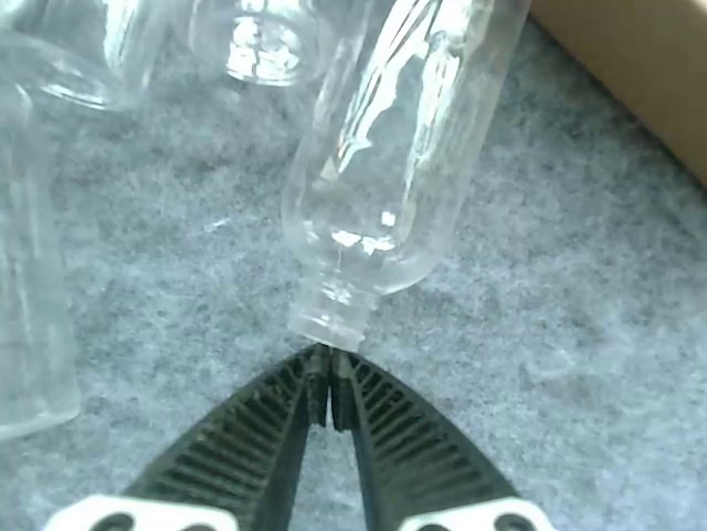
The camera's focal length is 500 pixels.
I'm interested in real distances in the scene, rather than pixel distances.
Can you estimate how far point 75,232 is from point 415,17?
11.6 centimetres

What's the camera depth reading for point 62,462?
13.5 centimetres

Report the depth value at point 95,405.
13.7 centimetres

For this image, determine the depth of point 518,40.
14.9 centimetres

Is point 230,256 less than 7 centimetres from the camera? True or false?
false

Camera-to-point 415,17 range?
14.5 centimetres

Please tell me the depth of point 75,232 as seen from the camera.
14.4 centimetres

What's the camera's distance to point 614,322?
13.6 centimetres

